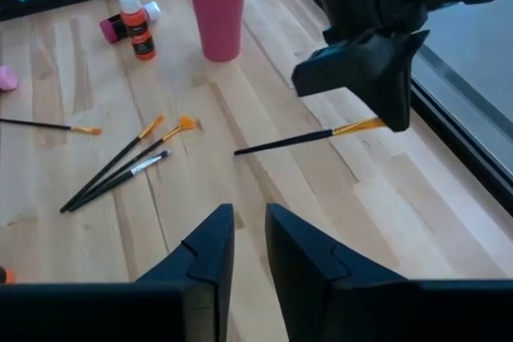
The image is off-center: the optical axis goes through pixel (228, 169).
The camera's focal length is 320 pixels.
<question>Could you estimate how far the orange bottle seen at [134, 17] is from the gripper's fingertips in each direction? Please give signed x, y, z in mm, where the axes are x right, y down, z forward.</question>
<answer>[-137, -224, 324]</answer>
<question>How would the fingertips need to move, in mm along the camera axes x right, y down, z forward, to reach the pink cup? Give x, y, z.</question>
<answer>[-21, -200, 341]</answer>
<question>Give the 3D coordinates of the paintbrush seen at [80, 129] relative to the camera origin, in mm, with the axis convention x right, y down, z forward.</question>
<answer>[-196, -50, 422]</answer>
